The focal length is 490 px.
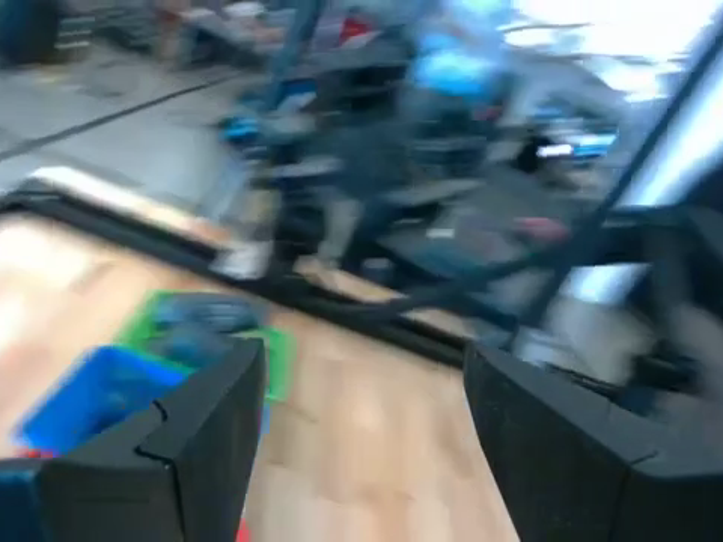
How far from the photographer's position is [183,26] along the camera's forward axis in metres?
3.700

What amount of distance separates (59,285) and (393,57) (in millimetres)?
433

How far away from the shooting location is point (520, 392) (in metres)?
0.084

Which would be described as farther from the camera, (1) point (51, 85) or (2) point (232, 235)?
(1) point (51, 85)

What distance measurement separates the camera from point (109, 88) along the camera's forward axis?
11.954 ft

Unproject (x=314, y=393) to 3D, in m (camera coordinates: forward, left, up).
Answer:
(0.550, 0.055, -0.139)

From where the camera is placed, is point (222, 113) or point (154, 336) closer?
point (154, 336)

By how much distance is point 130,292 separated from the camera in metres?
0.568

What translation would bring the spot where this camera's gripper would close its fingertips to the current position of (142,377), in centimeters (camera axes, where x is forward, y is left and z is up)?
(29.5, 19.1, -7.2)

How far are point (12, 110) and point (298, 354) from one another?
10.484ft

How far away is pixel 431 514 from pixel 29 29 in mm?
4073

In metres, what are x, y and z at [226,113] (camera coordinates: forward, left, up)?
(3.896, 1.102, 1.281)

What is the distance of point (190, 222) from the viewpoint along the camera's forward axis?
759 mm

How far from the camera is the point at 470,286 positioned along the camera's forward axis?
0.715 m

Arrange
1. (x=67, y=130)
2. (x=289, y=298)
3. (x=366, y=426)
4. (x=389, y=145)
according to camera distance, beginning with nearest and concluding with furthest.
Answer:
1. (x=389, y=145)
2. (x=366, y=426)
3. (x=289, y=298)
4. (x=67, y=130)

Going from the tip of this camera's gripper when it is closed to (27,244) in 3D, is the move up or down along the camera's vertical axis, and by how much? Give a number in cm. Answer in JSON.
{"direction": "up", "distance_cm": 5.2}

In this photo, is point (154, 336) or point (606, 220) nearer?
point (154, 336)

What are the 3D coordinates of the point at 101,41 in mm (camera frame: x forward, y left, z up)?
(3752, 2093, 1851)

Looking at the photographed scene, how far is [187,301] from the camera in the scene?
475 millimetres

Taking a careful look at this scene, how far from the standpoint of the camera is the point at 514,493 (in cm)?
8.7

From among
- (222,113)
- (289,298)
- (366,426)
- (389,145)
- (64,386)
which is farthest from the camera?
(222,113)

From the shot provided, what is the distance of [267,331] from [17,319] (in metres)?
0.250

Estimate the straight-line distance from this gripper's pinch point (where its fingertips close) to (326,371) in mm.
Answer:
500

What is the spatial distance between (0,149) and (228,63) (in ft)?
6.246

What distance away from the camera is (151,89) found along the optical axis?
3.905 metres

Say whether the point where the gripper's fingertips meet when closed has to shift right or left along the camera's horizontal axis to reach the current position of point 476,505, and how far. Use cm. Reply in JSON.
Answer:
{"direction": "right", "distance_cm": 11.6}

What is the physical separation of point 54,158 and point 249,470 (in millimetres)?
2960
